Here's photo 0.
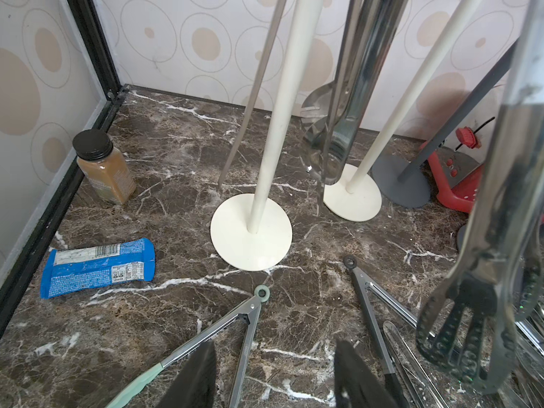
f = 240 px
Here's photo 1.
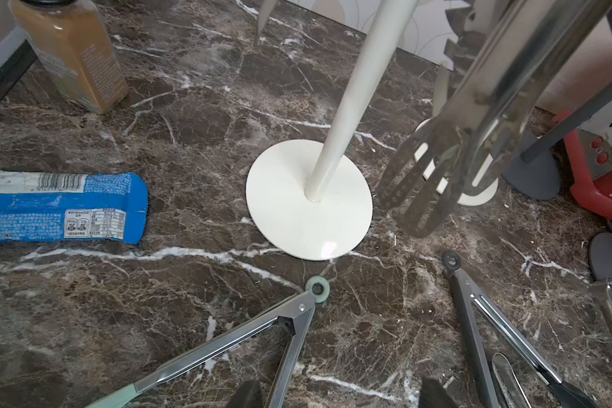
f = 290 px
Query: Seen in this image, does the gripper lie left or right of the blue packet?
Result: Right
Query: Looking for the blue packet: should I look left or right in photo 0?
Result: Left
